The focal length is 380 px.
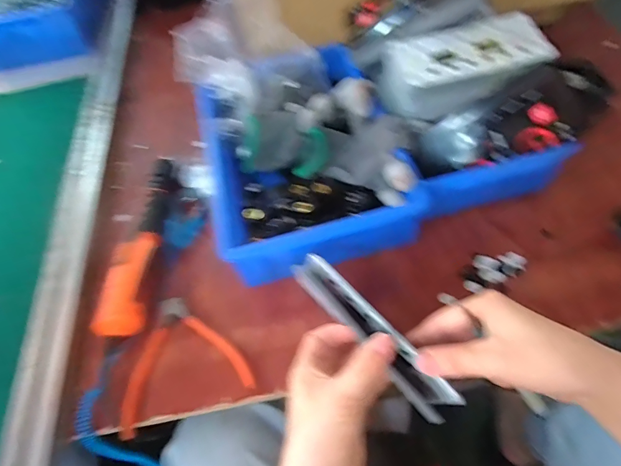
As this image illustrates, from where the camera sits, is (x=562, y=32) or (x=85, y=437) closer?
(x=85, y=437)

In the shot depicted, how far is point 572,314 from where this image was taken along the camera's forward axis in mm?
374

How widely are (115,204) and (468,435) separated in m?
0.67

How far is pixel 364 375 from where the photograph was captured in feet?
0.89

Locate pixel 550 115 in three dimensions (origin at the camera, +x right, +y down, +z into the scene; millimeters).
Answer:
(239, -117, 383)

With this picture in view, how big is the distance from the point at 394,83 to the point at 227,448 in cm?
41.3

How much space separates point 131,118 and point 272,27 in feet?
0.90

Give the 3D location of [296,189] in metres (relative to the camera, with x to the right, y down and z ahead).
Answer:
(-0.017, -0.052, 0.466)

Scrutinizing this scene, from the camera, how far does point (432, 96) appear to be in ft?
1.32

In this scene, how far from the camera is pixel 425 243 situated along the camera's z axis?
17.18 inches

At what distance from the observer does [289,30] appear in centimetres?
49.0

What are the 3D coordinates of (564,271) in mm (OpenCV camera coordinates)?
(264, 41, 401)

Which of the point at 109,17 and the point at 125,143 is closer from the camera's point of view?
the point at 125,143

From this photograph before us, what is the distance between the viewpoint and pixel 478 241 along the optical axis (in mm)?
421

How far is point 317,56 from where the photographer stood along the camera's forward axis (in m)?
0.48

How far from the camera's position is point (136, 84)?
642 mm

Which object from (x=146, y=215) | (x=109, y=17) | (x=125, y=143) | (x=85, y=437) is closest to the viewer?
(x=85, y=437)

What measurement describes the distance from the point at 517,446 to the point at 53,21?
39.72 inches

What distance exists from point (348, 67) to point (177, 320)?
36.1cm

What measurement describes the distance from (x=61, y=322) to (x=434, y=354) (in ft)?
1.20

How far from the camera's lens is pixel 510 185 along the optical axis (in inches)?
16.70

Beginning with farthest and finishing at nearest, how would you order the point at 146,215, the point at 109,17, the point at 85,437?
the point at 109,17 → the point at 146,215 → the point at 85,437

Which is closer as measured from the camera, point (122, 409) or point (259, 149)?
point (122, 409)
